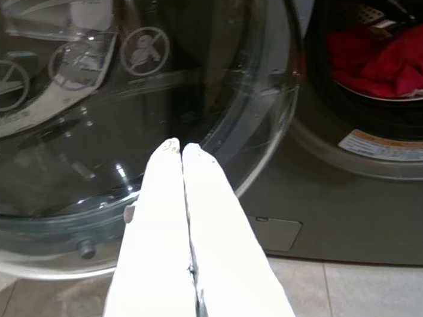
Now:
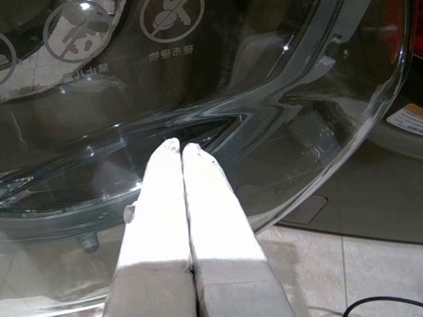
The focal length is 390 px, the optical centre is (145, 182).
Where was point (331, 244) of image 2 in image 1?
[313, 271]
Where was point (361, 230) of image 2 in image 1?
[338, 254]
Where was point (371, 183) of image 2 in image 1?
[337, 204]
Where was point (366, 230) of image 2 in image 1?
[343, 254]
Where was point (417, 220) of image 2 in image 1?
[387, 239]
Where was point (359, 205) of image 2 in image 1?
[331, 227]
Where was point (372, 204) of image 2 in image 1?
[342, 226]
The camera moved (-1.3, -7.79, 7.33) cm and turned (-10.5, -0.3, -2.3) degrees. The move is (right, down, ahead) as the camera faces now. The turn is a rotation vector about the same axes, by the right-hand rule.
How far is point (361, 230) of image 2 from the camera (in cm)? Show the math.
In image 1: (338, 254)
Lens distortion: small
Without the rotation = (338, 254) rotated by (10.5, 0.3, 2.3) degrees = (335, 189)
Parallax in y = 189 − 230 = -41 px
Pixels from centre = 189 − 182 = 7 px
Depth = (focal length × move down − pixels from centre × move ahead) / parallax = (390 × (-7.79) − 7 × 7.33) / (-41) = (-3038.1 − 51.31) / (-41) = -3089.41 / (-41) = 75.4 cm
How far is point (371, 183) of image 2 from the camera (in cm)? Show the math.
In image 1: (337, 204)
Lens distortion: small
Without the rotation = (337, 204) rotated by (10.5, 0.3, 2.3) degrees = (341, 140)
Parallax in y = 140 − 183 = -43 px
Pixels from centre = 140 − 182 = -42 px
Depth = (focal length × move down − pixels from centre × move ahead) / parallax = (390 × (-7.79) − (-42) × 7.33) / (-43) = (-3038.1 − (-307.86)) / (-43) = -2730.24 / (-43) = 63.5 cm
